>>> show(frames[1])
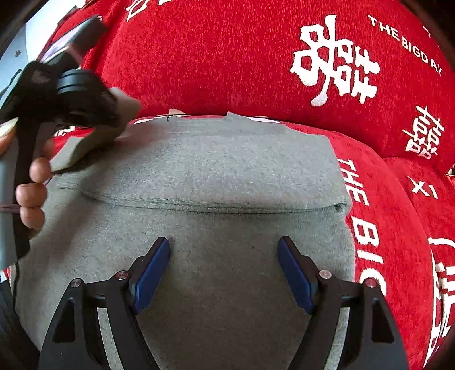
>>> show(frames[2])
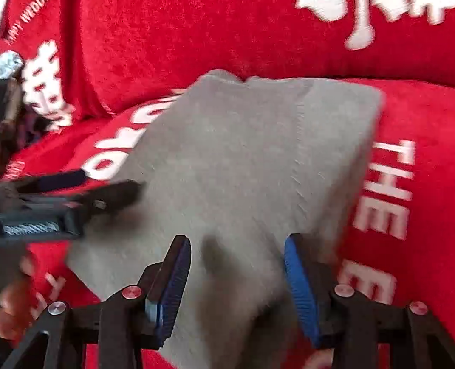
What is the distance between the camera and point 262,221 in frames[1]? 0.133 m
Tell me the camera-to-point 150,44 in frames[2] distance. 0.344 m
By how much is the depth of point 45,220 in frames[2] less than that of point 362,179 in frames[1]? 0.066 m
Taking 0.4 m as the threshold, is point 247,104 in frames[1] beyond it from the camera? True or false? false
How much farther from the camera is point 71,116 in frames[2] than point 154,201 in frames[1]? 0.475 m
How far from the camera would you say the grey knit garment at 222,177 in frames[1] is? 0.163 m
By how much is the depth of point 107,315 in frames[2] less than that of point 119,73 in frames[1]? 0.221 m
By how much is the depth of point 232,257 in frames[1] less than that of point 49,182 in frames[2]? 0.093 m
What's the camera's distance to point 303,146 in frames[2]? 0.181 m
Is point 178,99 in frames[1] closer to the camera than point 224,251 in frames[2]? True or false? false
